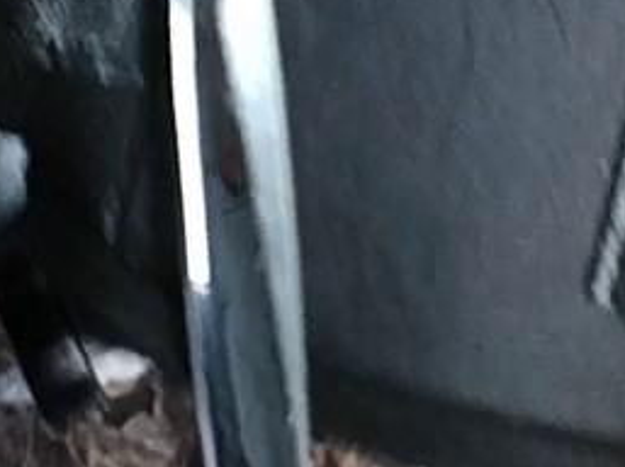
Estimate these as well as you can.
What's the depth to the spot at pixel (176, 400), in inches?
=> 4.3 in
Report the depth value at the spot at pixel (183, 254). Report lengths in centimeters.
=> 9.5 cm
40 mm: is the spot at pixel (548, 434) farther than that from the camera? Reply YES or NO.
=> YES
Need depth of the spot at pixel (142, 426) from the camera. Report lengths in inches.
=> 4.3 in
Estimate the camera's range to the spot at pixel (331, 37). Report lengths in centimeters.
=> 9.2 cm
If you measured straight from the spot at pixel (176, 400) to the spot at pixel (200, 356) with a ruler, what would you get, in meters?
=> 0.016 m
